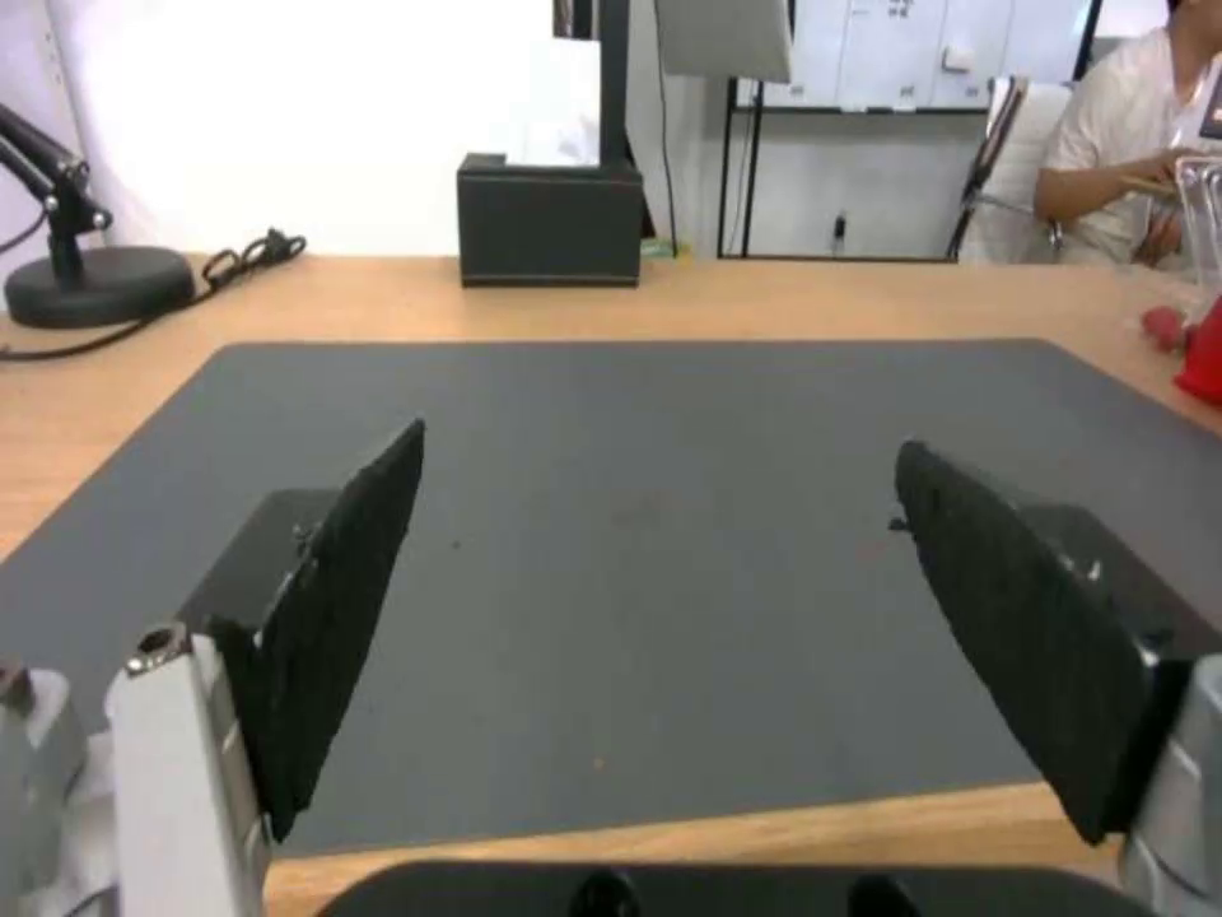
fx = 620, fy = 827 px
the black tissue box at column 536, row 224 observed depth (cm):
69
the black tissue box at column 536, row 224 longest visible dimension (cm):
20
